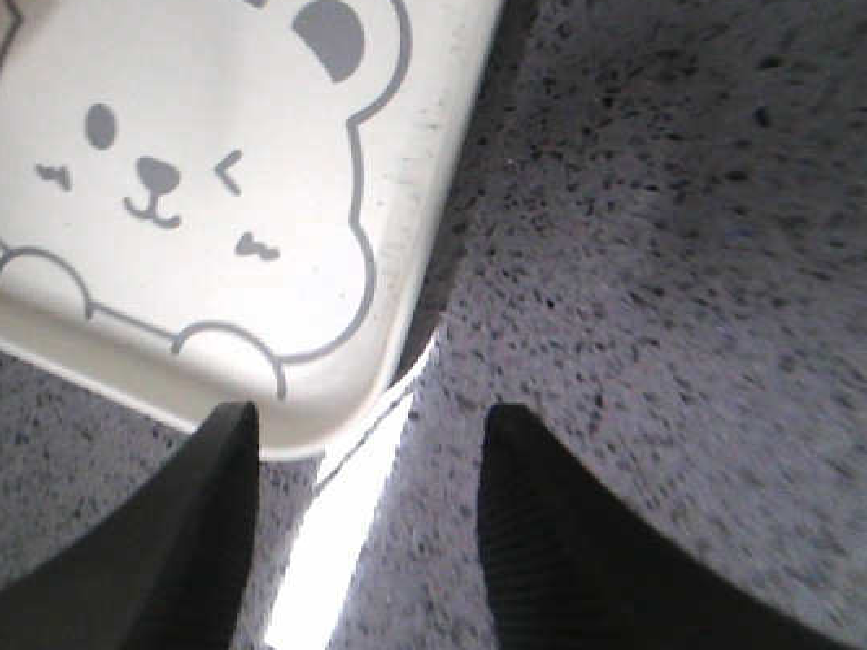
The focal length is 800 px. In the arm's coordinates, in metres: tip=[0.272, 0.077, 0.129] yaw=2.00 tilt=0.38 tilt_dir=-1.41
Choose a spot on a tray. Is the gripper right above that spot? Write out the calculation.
Tray: pixel (169, 182)
Where the gripper would land: (462, 342)
Gap right in the image ≈ -0.072 m
Gap up in the image ≈ 0.028 m
Image right, in the arm's axes = (cos(yaw), sin(yaw)) = (cos(2.00), sin(2.00)) = (-0.416, 0.909)
Image up, in the arm's axes = (-sin(yaw), cos(yaw)) = (-0.909, -0.416)
Move = gap right · image right + gap up · image up = -0.072 · (-0.416, 0.909) + 0.028 · (-0.909, -0.416) = (0.004, -0.077) m
Goal = tip + move = (0.272, 0.077) + (0.004, -0.077) = (0.276, 0.000) m
Length of the move = √(0.004² + (-0.077)²) = 0.077 m
Lined up (within 0.02 m)? 0.077 ≥ 0.02, so no
